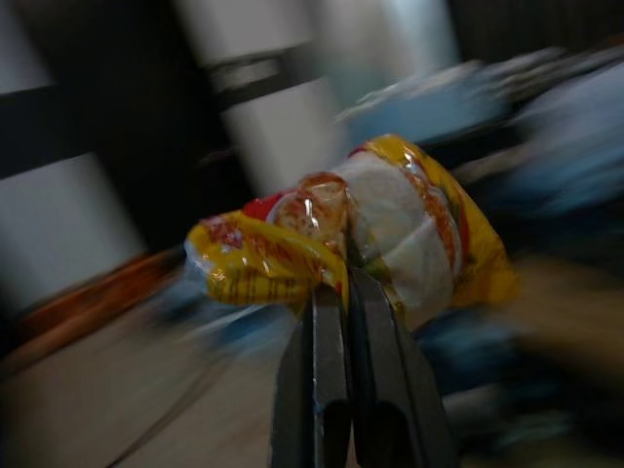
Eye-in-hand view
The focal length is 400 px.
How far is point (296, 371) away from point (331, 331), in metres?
roughly 0.011 metres
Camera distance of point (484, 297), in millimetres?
roughly 147 millimetres
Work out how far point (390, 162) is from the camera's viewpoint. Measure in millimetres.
roughly 145 millimetres
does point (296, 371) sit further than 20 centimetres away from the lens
no
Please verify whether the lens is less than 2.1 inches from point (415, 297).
no
